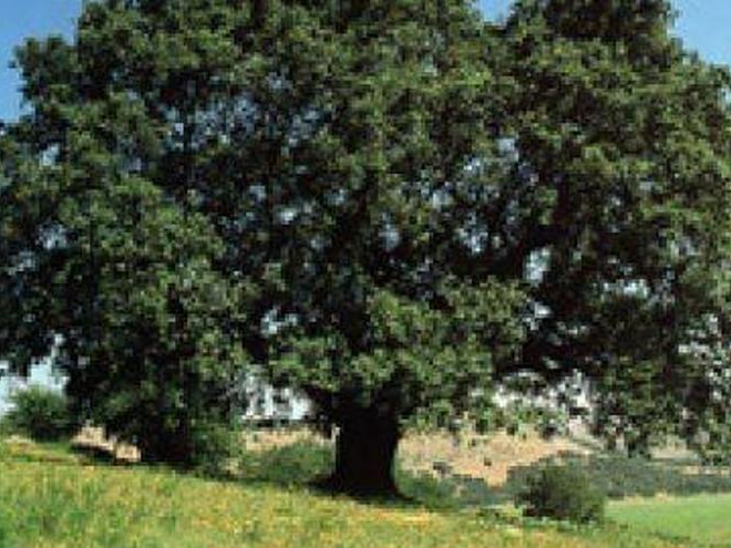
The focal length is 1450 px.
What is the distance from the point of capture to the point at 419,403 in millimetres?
36364

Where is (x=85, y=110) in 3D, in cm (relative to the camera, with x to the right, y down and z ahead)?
(-757, -444, 3929)

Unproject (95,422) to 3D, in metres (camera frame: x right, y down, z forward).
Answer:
(-7.25, 3.99, 39.01)

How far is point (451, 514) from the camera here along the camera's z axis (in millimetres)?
35232

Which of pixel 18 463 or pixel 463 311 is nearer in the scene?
pixel 18 463

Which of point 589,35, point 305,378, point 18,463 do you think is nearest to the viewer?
point 18,463

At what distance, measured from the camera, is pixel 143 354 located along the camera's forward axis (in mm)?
37241

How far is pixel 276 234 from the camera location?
38711mm

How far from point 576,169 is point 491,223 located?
15.6 ft

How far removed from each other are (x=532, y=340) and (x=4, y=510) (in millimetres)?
26240

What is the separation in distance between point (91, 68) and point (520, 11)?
41.3 feet

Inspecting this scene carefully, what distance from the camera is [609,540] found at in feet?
105

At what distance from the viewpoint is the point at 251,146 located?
3894 cm

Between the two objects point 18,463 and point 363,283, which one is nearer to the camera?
point 18,463

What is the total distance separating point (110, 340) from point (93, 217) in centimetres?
312

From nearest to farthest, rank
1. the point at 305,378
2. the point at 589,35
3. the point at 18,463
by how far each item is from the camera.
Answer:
the point at 18,463 → the point at 305,378 → the point at 589,35

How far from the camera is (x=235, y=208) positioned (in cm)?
3925

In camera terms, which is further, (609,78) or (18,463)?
(609,78)

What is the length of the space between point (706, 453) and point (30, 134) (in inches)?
826

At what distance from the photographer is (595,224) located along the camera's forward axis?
128ft

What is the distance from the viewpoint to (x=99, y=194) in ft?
121

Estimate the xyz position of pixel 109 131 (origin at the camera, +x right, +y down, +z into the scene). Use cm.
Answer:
(-687, -383, 3888)

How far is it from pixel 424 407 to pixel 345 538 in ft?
47.6
